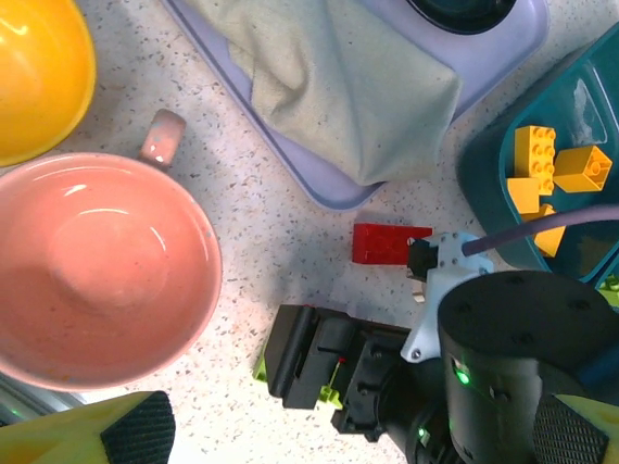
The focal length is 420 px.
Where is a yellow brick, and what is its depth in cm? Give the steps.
Location: (534, 141)
Endpoints: (515, 160), (552, 160)
Apparent size = 552 - 515 = 37 px
Physical size ≈ 3.6 cm
Depth = focal length · physical size / apparent size = 420 · 3.6 / 37 = 40.9 cm
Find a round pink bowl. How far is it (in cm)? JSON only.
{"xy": [112, 263], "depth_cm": 26.4}
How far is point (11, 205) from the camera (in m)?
0.197
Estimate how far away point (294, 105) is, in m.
0.282
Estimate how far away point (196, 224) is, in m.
0.228
